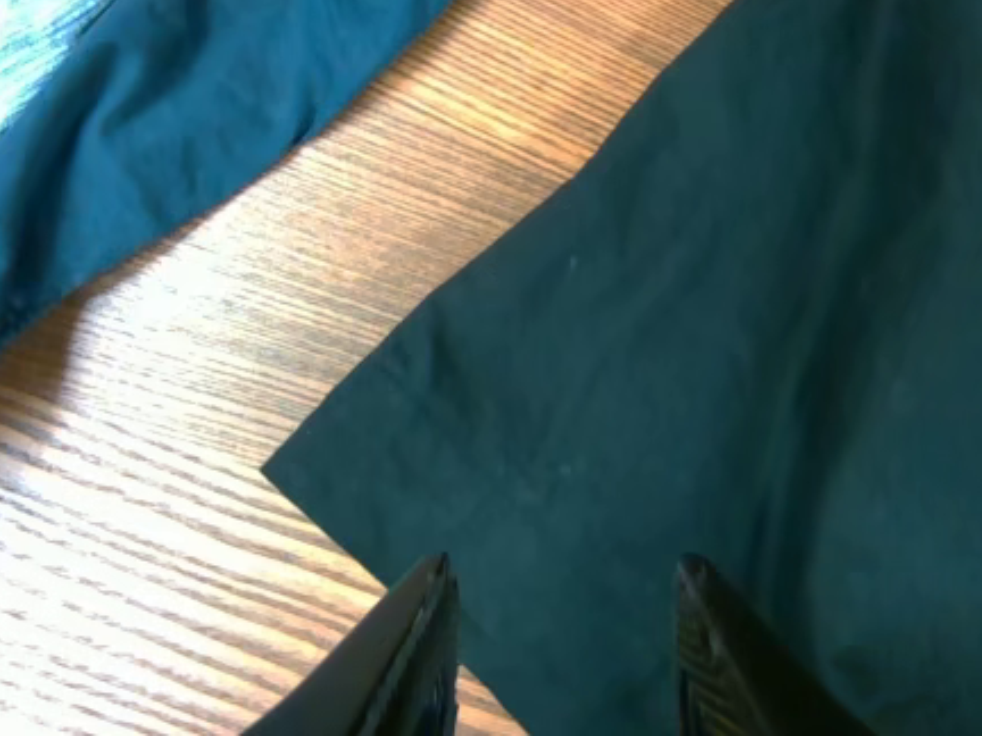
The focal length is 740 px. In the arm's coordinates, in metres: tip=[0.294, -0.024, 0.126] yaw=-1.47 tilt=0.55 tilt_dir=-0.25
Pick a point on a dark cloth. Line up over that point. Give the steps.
Dark cloth: pixel (276, 7)
Where the gripper would land: (474, 463)
Offset right in the picture: about -0.061 m
Offset up in the picture: about 0.133 m
Picture right, in the arm's axes = (cos(yaw), sin(yaw)) = (cos(-1.47), sin(-1.47)) = (0.101, -0.995)
Picture up, in the arm's axes = (-sin(yaw), cos(yaw)) = (0.995, 0.101)
Move = offset right * picture right + offset up * picture up = -0.061 * (0.101, -0.995) + 0.133 * (0.995, 0.101) = (0.126, 0.074) m
Goal = tip + move = (0.294, -0.024) + (0.126, 0.074) = (0.420, 0.050) m
Distance to move = sqrt(0.126^2 + 0.074^2) = 0.146 m
Lined up before the move (within 0.02 m)? 0.146 >= 0.02, so no
